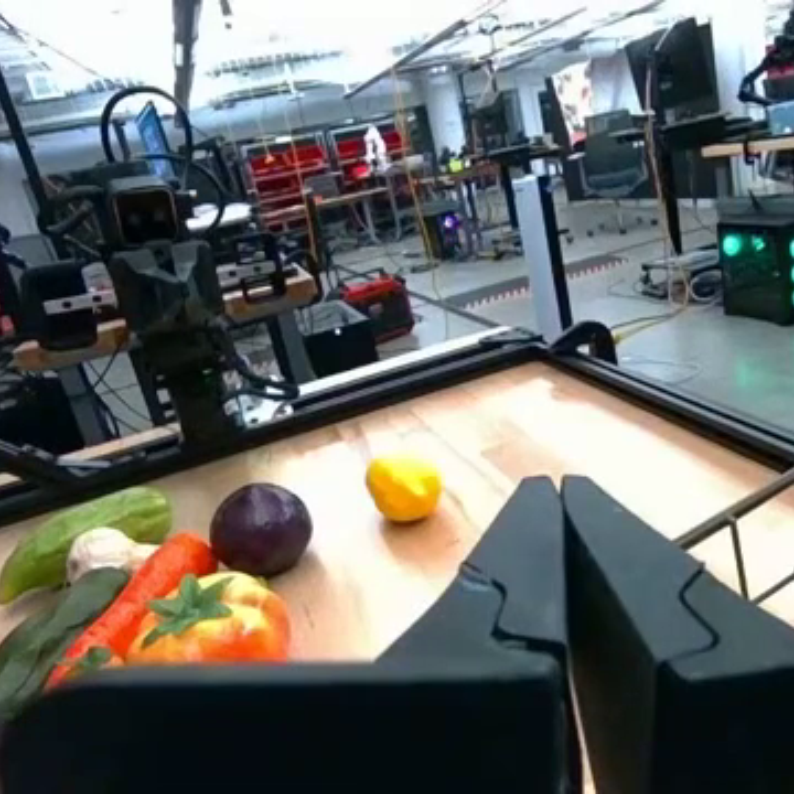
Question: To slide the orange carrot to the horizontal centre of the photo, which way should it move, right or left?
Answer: Right.

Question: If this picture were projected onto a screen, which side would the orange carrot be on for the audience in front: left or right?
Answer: Left.

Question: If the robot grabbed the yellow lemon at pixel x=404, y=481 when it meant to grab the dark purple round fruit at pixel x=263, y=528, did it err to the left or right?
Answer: Right.

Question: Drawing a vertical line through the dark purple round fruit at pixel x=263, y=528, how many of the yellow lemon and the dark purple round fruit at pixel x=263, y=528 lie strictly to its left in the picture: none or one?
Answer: None.

